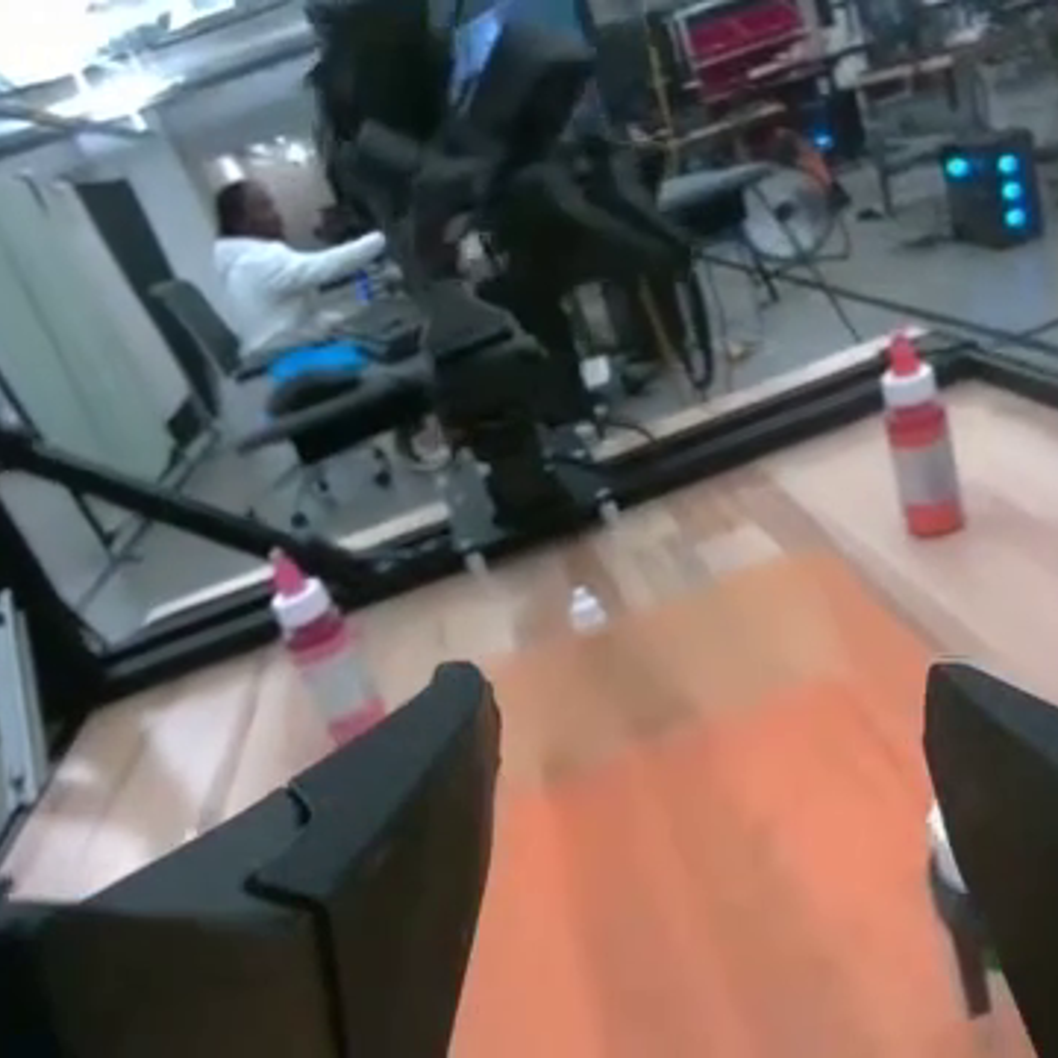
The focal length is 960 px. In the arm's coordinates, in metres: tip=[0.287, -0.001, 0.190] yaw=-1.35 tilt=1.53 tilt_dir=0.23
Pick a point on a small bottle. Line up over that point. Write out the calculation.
Small bottle: pixel (909, 395)
Where the gripper would land: below the image
Error right in the image ≈ 0.120 m
Error up in the image ≈ 0.411 m
Image right, in the arm's axes = (cos(yaw), sin(yaw)) = (cos(-1.35), sin(-1.35)) = (0.219, -0.976)
Image up, in the arm's axes = (-sin(yaw), cos(yaw)) = (0.976, 0.219)
Move = error right * image right + error up * image up = 0.120 * (0.219, -0.976) + 0.411 * (0.976, 0.219) = (0.427, -0.027) m
Goal = tip + move = (0.287, -0.001) + (0.427, -0.027) = (0.714, -0.028) m
Distance to move = sqrt(0.427^2 + (-0.027)^2) = 0.428 m
Lined up already (within 0.02 m)? 0.428 >= 0.02, so no
